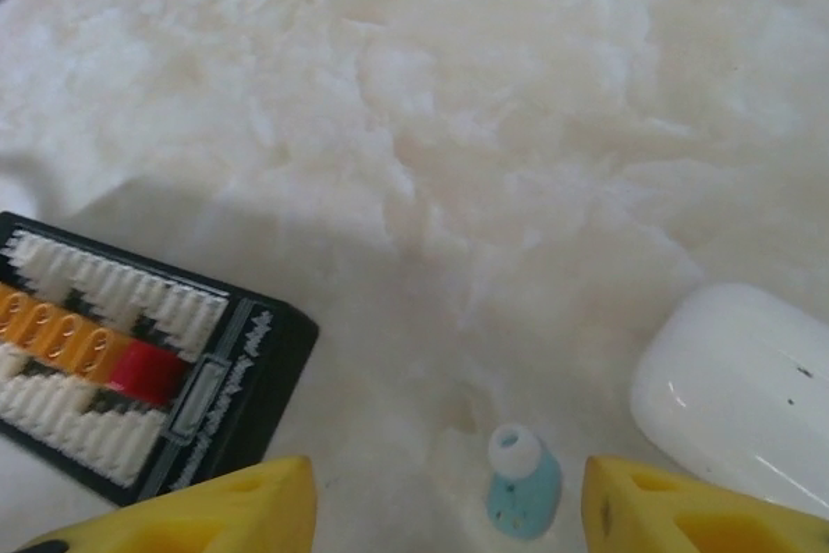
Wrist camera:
### If the closed white case located at (x=780, y=404) were dragged vertically to the bottom of the photo, would the bottom-right quarter contain it?
yes

### Hooking the closed white case located at (x=780, y=404) and towing it leftward across the picture would take it which way, away from the centre or toward the centre?
toward the centre

